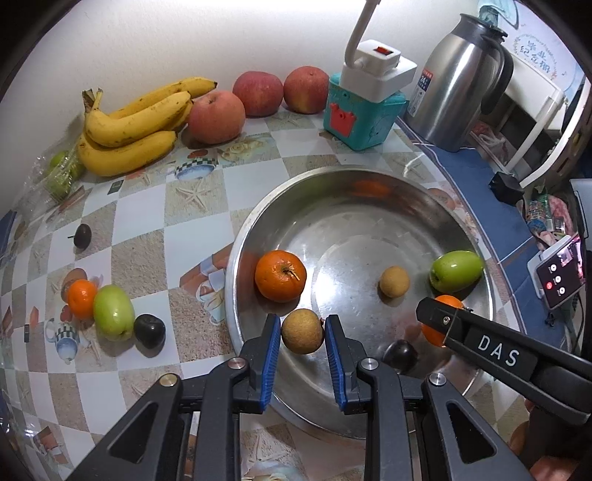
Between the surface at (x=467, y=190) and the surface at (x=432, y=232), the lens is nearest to the surface at (x=432, y=232).
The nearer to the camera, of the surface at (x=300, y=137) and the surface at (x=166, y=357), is the surface at (x=166, y=357).
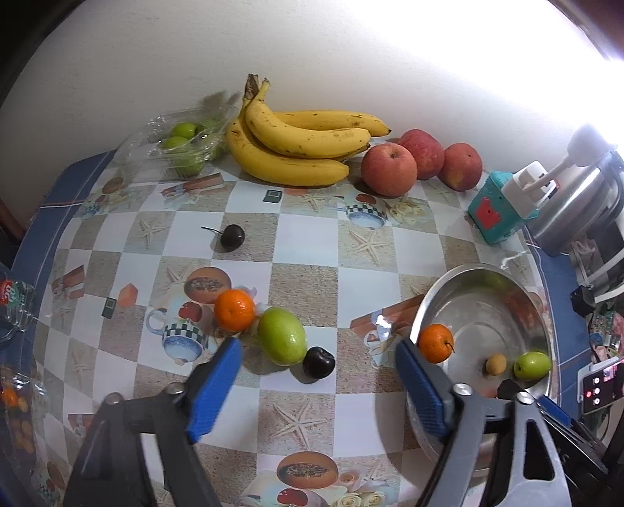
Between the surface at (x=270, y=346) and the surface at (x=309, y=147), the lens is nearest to the surface at (x=270, y=346).
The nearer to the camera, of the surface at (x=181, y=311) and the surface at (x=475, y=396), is the surface at (x=475, y=396).
